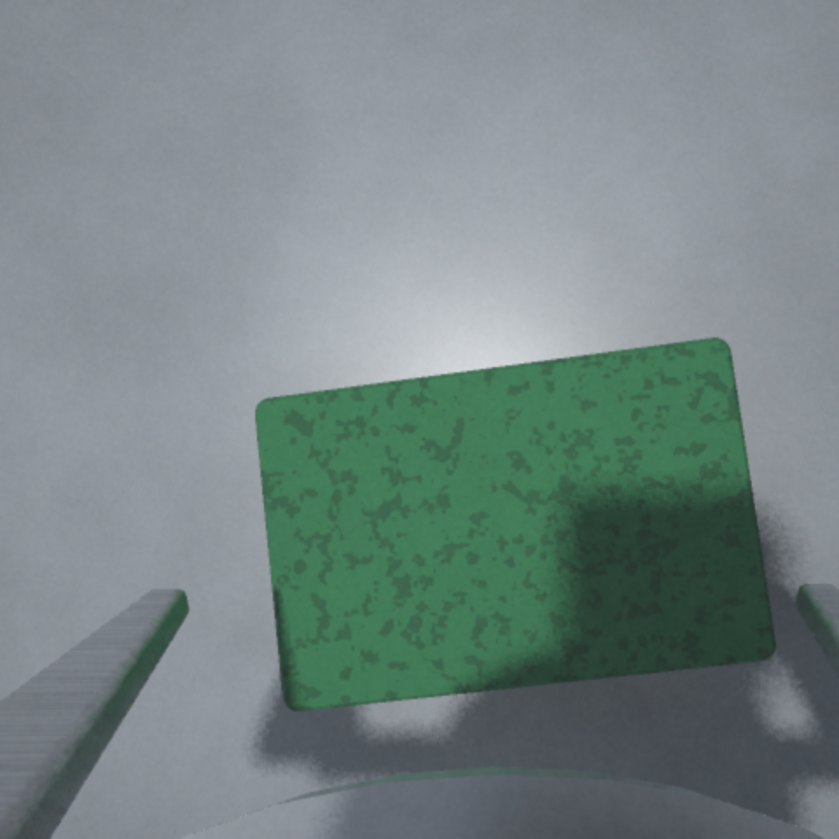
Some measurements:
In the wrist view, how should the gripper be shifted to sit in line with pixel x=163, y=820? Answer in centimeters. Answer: Left 9.5 centimetres, down 10.3 centimetres
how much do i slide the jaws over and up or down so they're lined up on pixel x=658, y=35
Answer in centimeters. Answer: Right 4.9 centimetres, up 10.3 centimetres
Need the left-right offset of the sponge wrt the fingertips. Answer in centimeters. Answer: Right 0.4 centimetres
